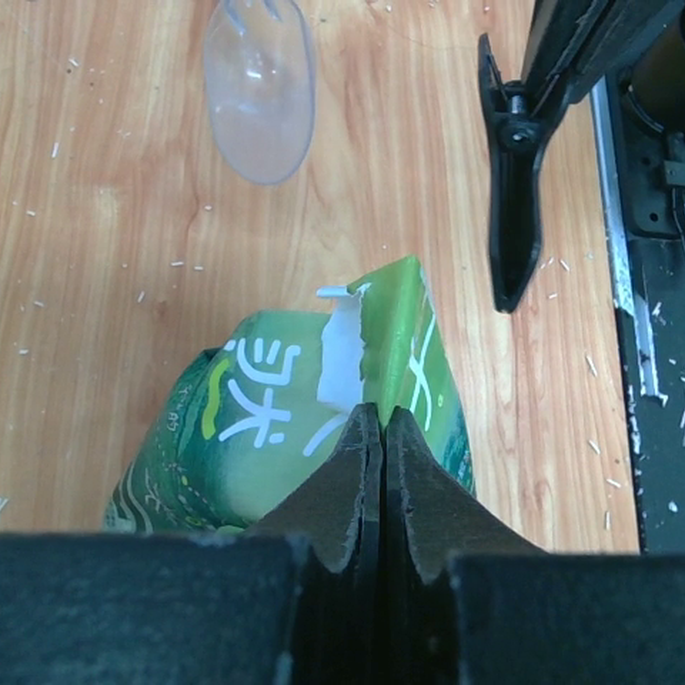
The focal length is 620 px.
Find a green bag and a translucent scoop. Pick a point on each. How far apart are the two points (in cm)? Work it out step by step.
Green bag: at (266, 396), depth: about 17.6 cm
Translucent scoop: at (259, 57), depth: about 36.5 cm
Difference across the image: about 19.1 cm
Depth difference = 36.5 - 17.6 = 18.9 cm
Straight-line distance = sqrt(difference across the image^2 + depth difference^2) = sqrt(19.1^2 + 18.9^2) = 26.9 cm
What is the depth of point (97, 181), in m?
0.324
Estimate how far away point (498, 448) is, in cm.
33.6
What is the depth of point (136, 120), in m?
0.338
